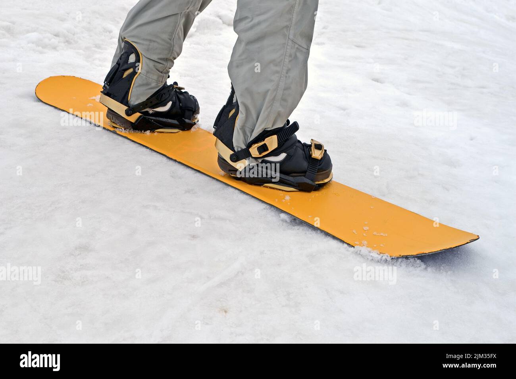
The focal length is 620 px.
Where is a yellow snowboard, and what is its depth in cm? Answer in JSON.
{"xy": [305, 206], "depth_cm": 162.0}
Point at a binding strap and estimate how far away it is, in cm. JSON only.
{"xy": [265, 144], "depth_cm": 163.8}
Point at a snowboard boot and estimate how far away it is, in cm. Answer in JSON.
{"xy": [271, 156], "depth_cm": 166.7}
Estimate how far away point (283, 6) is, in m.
1.492
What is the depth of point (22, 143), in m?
1.729
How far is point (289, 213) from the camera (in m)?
1.579
